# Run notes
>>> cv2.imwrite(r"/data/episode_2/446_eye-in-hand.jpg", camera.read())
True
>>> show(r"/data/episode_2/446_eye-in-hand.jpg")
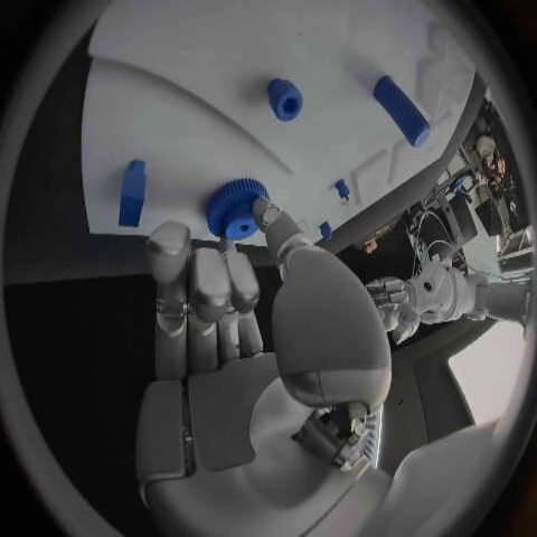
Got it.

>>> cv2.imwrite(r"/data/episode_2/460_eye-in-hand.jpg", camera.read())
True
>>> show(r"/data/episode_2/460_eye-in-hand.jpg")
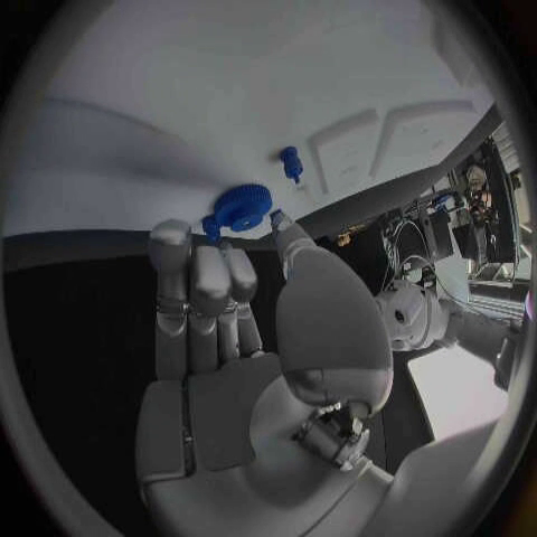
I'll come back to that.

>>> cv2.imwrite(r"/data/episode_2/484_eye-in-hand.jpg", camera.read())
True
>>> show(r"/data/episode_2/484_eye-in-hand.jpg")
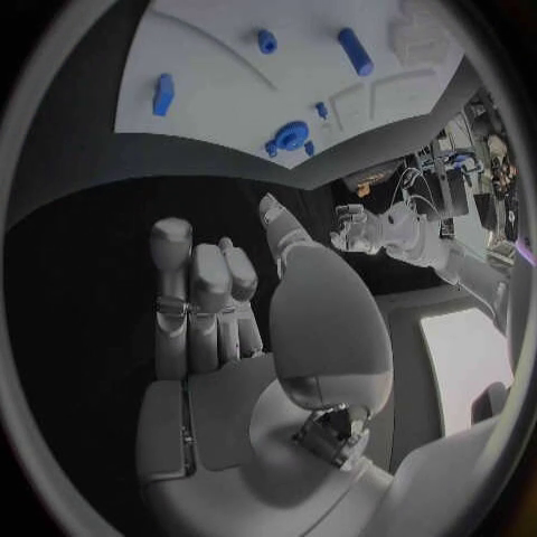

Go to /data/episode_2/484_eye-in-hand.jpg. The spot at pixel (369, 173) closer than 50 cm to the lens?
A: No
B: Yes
A: No

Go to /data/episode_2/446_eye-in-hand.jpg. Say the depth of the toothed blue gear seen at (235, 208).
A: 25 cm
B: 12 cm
B: 12 cm

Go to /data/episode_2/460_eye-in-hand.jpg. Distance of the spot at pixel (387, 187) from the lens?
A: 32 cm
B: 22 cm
B: 22 cm

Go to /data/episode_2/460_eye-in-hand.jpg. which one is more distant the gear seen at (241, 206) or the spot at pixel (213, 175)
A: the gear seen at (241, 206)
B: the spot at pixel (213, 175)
A: the gear seen at (241, 206)

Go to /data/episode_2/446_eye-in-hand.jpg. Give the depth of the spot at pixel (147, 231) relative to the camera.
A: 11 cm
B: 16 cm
A: 11 cm

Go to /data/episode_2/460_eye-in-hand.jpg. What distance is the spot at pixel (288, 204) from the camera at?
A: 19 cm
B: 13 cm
A: 19 cm

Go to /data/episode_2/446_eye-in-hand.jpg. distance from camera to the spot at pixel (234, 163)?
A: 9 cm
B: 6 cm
A: 9 cm

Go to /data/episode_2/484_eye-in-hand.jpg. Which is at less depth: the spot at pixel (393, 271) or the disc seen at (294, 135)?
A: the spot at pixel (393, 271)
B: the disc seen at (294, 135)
B: the disc seen at (294, 135)

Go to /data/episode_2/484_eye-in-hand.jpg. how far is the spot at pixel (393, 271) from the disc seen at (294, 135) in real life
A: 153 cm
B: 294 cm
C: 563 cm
B: 294 cm

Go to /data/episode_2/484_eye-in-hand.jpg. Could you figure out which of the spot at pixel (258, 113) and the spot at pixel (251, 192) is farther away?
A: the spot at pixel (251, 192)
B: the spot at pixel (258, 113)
A: the spot at pixel (251, 192)

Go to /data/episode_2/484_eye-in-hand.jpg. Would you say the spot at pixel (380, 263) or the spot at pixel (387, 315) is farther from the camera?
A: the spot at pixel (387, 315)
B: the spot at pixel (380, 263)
B: the spot at pixel (380, 263)

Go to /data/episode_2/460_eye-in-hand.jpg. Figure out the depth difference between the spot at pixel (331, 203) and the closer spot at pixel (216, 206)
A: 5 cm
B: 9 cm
B: 9 cm

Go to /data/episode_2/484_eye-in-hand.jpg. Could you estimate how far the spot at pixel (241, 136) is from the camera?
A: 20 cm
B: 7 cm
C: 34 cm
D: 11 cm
A: 20 cm

